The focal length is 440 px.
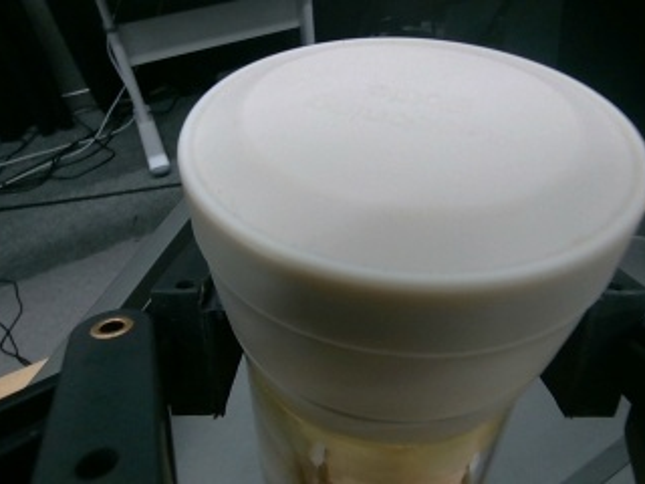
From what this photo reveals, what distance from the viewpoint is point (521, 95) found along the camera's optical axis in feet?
0.23

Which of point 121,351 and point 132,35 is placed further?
point 132,35

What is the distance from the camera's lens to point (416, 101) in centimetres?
7.0

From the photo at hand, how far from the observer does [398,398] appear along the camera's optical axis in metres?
0.06

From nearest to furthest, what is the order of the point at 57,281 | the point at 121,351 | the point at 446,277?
the point at 446,277 → the point at 121,351 → the point at 57,281

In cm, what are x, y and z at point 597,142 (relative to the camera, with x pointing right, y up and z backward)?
(4.0, 1.5, -6.2)

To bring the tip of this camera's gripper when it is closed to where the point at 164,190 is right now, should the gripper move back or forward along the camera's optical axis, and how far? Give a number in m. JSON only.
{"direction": "forward", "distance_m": 1.407}

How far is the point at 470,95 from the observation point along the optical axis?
7.1 centimetres

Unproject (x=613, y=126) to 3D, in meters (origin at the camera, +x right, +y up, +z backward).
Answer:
(0.045, 0.018, -0.065)

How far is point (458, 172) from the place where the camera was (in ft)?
0.19

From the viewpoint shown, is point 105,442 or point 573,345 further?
point 573,345

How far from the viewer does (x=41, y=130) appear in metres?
1.81

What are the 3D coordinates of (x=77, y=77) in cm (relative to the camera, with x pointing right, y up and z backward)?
(-102.6, 69.0, -187.1)

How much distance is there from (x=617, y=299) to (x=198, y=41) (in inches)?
74.01

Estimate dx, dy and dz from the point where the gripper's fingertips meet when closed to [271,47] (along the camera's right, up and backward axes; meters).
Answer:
(-0.260, 0.941, -2.009)

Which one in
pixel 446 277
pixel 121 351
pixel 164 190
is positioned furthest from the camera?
pixel 164 190

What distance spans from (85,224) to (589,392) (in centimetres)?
156.4

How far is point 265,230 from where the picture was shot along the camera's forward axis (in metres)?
0.05

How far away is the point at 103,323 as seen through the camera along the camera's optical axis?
0.08 meters

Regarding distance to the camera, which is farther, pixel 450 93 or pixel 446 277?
pixel 450 93

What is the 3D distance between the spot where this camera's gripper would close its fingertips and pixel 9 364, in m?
1.28

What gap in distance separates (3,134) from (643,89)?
2150mm

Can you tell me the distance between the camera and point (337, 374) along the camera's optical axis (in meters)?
0.06

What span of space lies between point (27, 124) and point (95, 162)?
43.1cm

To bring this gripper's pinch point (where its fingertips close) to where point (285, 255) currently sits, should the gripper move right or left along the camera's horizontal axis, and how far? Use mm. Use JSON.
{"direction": "left", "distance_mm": 19}

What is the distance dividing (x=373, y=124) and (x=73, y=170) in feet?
5.99

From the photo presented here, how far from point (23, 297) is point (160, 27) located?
3.702 ft
